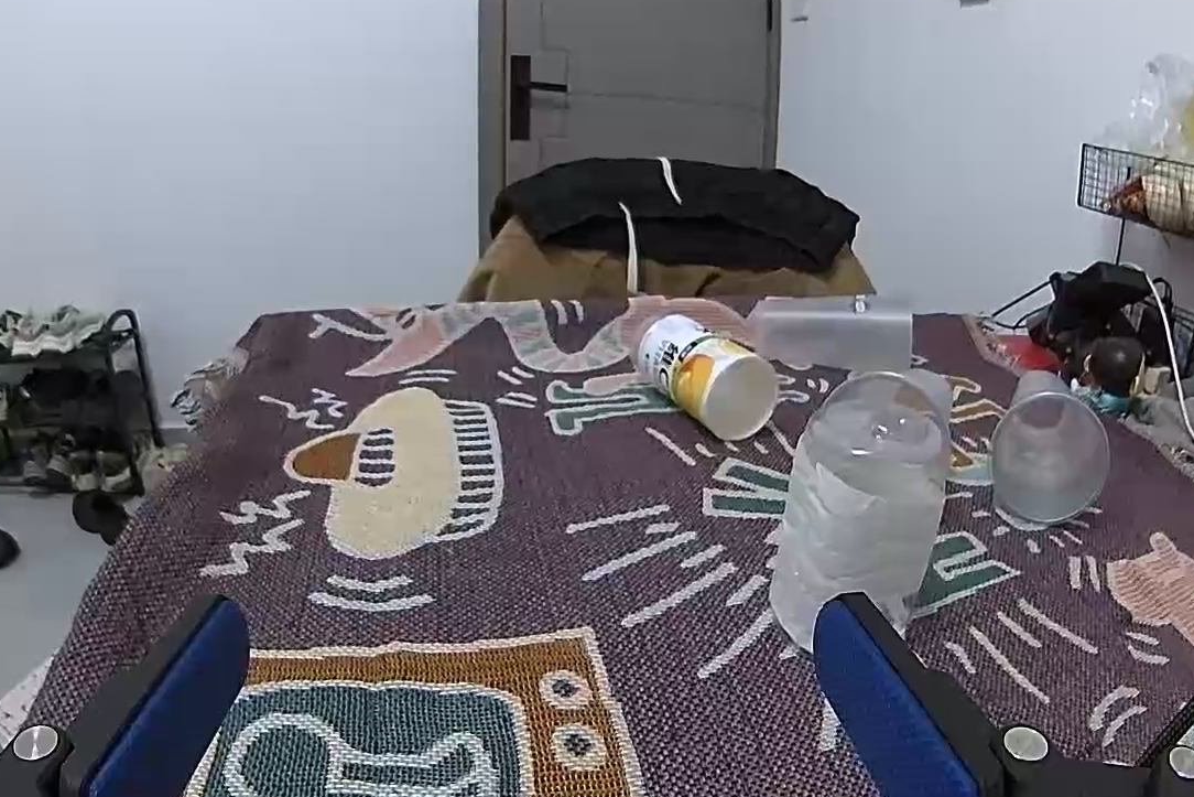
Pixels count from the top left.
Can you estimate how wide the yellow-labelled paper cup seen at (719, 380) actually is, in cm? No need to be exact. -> 6cm or so.
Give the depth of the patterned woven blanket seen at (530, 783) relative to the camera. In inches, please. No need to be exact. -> Around 8in.
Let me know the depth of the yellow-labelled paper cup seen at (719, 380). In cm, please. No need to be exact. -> Looks like 45cm.
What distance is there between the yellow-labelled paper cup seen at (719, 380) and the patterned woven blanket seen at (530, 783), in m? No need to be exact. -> Just about 0.30m.
